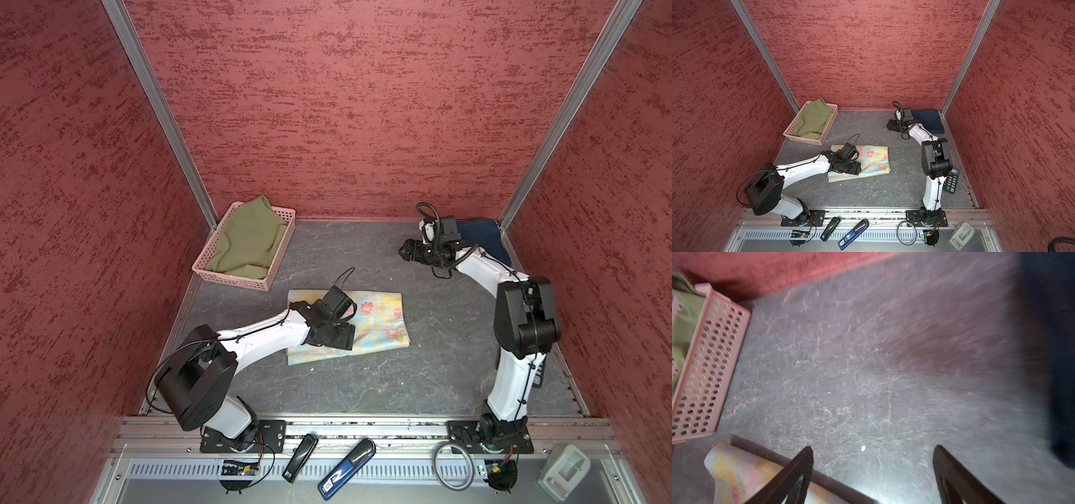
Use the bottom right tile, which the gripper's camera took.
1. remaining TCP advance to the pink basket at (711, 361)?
24.9 cm
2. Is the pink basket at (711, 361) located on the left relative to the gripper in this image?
yep
